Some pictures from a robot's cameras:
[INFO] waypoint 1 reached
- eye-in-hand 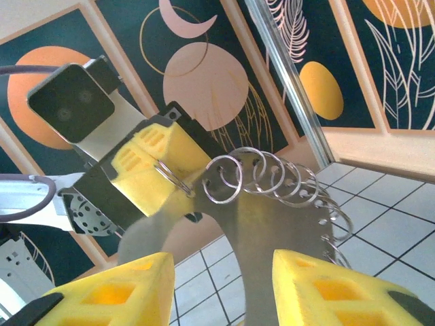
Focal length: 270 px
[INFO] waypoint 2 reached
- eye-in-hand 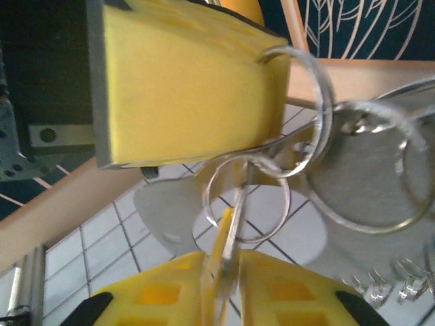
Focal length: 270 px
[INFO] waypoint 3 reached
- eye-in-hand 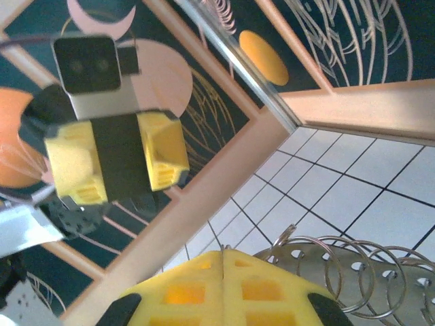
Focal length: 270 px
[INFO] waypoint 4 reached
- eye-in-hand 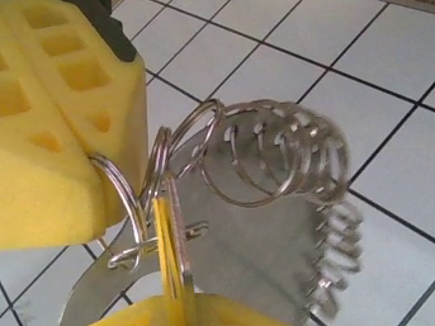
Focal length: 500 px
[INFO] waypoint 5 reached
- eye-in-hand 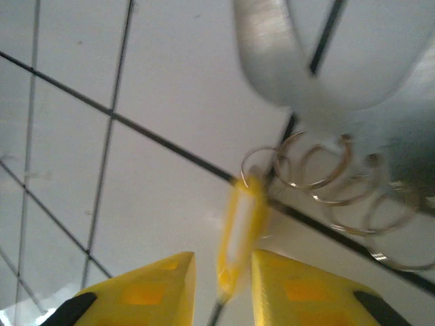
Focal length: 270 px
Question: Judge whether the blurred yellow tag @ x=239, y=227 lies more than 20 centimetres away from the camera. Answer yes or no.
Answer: no

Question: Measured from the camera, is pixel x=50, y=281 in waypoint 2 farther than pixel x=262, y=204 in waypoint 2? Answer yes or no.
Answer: yes

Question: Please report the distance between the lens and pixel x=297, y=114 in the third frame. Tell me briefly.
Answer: Maybe 82.3 centimetres.

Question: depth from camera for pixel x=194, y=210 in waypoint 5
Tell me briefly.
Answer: About 12.5 centimetres from the camera.

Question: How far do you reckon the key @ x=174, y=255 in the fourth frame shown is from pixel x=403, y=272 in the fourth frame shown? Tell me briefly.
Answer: Around 34.1 centimetres.

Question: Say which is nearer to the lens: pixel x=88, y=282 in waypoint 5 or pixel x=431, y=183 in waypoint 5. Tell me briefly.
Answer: Pixel x=431, y=183 in waypoint 5 is in front.

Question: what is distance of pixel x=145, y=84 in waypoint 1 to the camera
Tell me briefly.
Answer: About 74.3 centimetres from the camera.

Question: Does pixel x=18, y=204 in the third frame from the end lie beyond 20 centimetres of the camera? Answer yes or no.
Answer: yes

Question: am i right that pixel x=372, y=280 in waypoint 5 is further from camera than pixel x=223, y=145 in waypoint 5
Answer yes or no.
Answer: no

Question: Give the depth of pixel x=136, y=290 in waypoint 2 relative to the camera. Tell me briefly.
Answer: 6.7 centimetres or so.

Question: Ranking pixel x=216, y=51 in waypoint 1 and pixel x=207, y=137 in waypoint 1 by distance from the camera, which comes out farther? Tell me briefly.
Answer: The more distant is pixel x=216, y=51 in waypoint 1.

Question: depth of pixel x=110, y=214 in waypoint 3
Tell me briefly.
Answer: Roughly 80.5 centimetres from the viewpoint.

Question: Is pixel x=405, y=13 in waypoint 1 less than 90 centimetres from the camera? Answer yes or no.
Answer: yes

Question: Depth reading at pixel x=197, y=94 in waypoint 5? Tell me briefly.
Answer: Approximately 11.7 centimetres.

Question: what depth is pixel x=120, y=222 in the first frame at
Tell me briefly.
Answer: Its depth is about 19.7 centimetres.

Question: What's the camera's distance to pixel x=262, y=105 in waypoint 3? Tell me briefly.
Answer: Estimated at 84.6 centimetres.

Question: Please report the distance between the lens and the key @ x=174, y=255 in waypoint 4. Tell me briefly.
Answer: Estimated at 7.6 centimetres.

